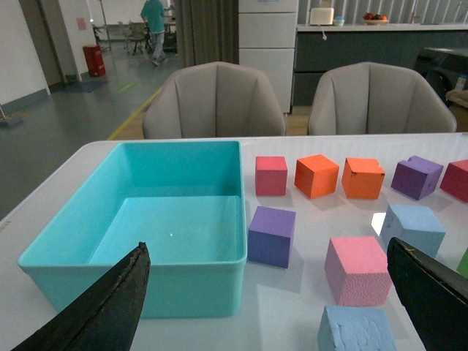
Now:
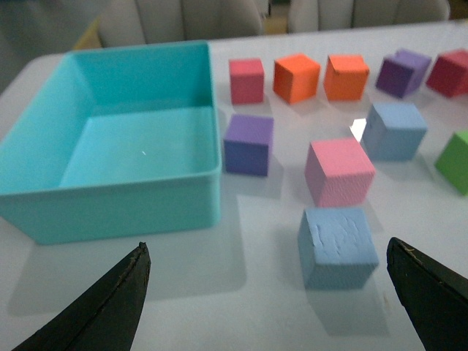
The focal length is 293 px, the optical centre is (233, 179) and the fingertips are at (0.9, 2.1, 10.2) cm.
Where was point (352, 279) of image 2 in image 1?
out of view
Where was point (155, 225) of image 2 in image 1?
[176, 309]
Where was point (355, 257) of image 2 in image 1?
out of view
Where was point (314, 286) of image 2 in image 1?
out of view
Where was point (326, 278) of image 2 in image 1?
out of view
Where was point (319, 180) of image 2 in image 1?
[340, 276]
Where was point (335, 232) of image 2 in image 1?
[357, 334]
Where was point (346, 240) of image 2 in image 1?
[369, 343]
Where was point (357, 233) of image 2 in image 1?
[380, 337]
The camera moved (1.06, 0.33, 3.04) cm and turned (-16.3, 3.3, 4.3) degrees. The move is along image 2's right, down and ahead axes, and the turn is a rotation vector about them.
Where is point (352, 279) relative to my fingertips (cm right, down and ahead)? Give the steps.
Same point in image 1: out of view, so can't triangulate
Depth ≈ 27.5 cm
Right of the camera ≈ 11.3 cm
Down from the camera ≈ 9.5 cm
Offset = (right, down, depth) - fingertips = (11.3, 9.5, 27.5) - (0.9, 2.1, 10.2) = (10.4, 7.4, 17.3) cm
Is that point where the fingertips would close? no
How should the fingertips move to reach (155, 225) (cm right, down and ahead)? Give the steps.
Same point in image 1: (176, 309)
Lens distortion: small
Corrected for the turn = (176, 309) rotated by (16.3, -3.3, -4.3) degrees = (170, 223)
Parallax in x = 170 - 155 = 15 px
Pixels from centre = 170 - 233 = -63 px
Depth = (focal length × move right - pixels from centre × move ahead) / parallax = (293 × 1.06 - (-63) × 3.04) / 15 = (310.58 - (-191.52)) / 15 = 502.1 / 15 = 33.5 cm
Right of the camera = (x - centre x) × depth / focal length = (155 - 233) × 33.5 / 293 = -8.9 cm
Down from the camera = (y - centre y) × depth / focal length = (225 - 179) × 33.5 / 293 = 5.3 cm
Offset = (right, down, depth) - fingertips = (-8.9, 5.3, 33.5) - (0.9, 2.1, 10.2) = (-9.8, 3.2, 23.3) cm
Is that point where the fingertips would close? no
